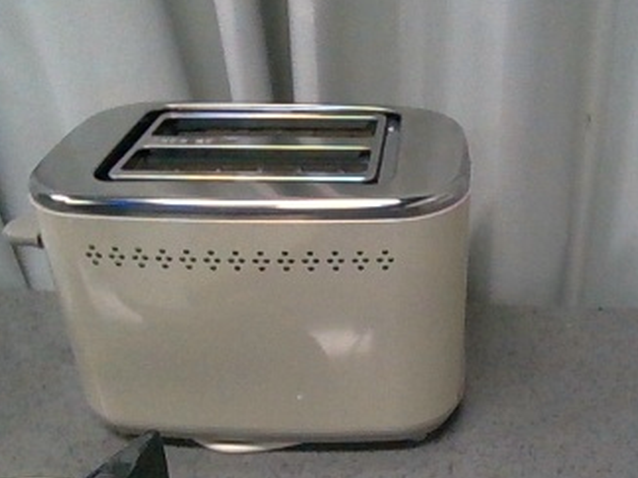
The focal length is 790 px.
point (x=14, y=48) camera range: 25.2 inches
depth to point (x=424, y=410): 18.8 inches
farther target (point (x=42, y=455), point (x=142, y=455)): Point (x=42, y=455)
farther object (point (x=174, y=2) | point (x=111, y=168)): Point (x=174, y=2)
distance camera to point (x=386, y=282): 16.8 inches
